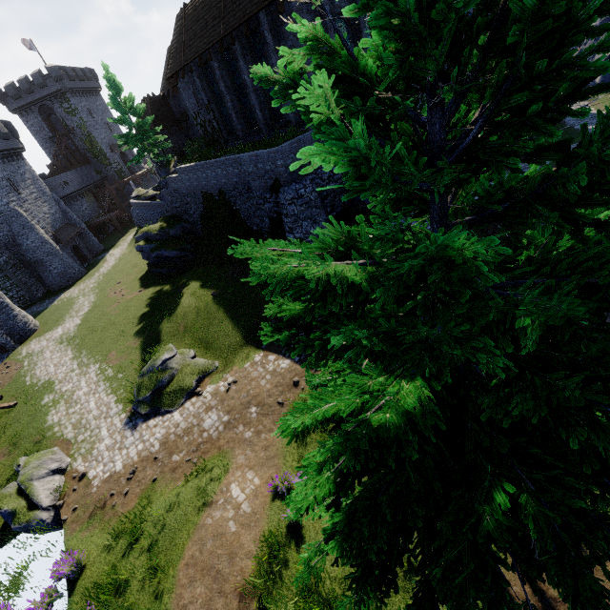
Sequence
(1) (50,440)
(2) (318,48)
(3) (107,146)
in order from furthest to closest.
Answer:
(3) (107,146) → (1) (50,440) → (2) (318,48)

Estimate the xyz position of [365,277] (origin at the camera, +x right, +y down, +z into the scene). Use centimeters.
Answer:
(44, -20, 222)

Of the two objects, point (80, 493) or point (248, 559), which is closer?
point (248, 559)

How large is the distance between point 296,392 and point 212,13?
24.2 meters

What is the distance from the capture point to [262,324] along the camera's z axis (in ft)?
13.8

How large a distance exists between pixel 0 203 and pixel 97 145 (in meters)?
27.5

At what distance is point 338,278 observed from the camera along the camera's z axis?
2.05 meters

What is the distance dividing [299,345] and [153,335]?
19.0 meters

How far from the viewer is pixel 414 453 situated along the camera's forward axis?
2.44m

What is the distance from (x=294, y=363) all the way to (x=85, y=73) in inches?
2685

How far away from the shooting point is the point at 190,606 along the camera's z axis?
738cm

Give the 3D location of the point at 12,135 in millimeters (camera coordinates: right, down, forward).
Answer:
(-34541, -20003, 36062)

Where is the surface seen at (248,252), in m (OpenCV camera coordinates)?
(-0.43, -0.40, 2.31)

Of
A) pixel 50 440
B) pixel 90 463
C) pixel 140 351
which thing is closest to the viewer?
pixel 90 463

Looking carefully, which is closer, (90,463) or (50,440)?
(90,463)

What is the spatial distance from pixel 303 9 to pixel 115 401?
22.8 m

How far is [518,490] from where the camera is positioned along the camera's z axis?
282cm

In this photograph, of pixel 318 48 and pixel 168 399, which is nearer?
pixel 318 48

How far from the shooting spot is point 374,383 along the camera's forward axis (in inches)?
118

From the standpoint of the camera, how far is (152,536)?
368 inches

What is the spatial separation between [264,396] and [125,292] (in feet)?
73.4

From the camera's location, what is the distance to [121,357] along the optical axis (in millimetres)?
19391

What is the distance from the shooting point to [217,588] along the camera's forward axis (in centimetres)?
752
